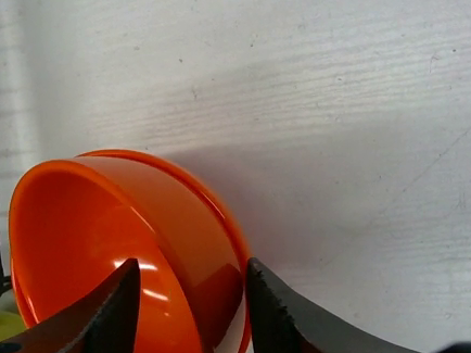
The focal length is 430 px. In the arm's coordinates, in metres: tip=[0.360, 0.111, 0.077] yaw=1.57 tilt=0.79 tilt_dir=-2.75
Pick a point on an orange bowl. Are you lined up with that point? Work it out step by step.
Orange bowl: pixel (96, 210)
Going straight down, the gripper lands at: (243, 225)
Offset right in the picture ≈ -0.054 m
Offset up in the picture ≈ 0.011 m
Picture right, in the arm's axes = (cos(yaw), sin(yaw)) = (cos(1.57), sin(1.57)) = (0.001, 1.000)
Picture up, in the arm's axes = (-sin(yaw), cos(yaw)) = (-1.000, 0.001)
Move = offset right × picture right + offset up × picture up = -0.054 × (0.001, 1.000) + 0.011 × (-1.000, 0.001) = (-0.011, -0.054) m
Target = tip + move = (0.360, 0.111) + (-0.011, -0.054) = (0.349, 0.057) m
Length of the move = √((-0.011)² + (-0.054)²) = 0.055 m
Lined up (within 0.02 m)? 0.055 ≥ 0.02, so no
